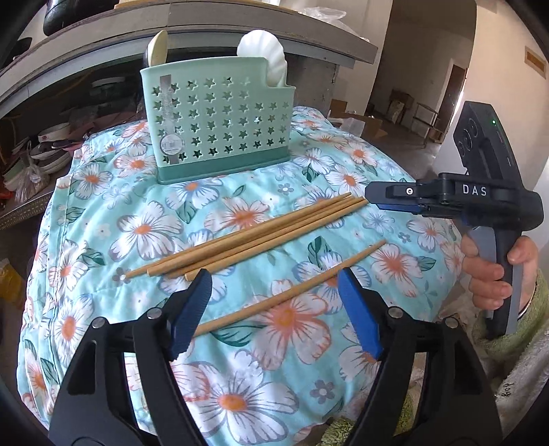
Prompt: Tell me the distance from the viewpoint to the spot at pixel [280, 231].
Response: 7.8 inches

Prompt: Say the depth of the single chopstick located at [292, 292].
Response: 6.2 inches

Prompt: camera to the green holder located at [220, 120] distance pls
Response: 8.2 inches

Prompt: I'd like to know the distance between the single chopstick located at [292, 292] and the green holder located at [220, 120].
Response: 7.4 inches

